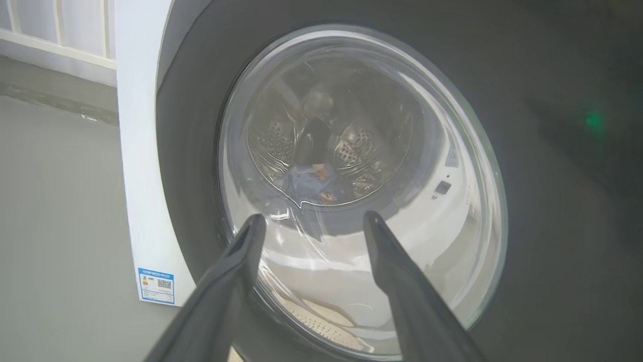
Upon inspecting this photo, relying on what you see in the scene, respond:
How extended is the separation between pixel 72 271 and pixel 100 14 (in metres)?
0.848

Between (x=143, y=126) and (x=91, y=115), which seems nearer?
(x=143, y=126)

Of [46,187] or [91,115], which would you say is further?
[91,115]

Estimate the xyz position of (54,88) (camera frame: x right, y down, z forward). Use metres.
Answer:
(-1.052, -0.339, 0.908)

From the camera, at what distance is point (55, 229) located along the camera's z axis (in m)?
0.586

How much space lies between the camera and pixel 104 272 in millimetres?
547

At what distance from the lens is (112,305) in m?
0.499

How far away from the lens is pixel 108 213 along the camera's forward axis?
67.3cm

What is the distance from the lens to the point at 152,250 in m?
0.439

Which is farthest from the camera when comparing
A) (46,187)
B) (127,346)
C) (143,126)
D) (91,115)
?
(91,115)

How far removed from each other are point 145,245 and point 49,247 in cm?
35.1

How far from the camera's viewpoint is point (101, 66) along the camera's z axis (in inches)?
38.33

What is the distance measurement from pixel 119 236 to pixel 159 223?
347mm

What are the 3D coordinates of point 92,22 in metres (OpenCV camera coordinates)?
(-0.806, -0.537, 0.817)

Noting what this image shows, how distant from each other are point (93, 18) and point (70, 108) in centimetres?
36.9

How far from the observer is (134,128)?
12.78 inches

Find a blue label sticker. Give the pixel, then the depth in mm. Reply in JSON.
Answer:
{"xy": [156, 285], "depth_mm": 486}

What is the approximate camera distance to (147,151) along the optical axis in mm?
342
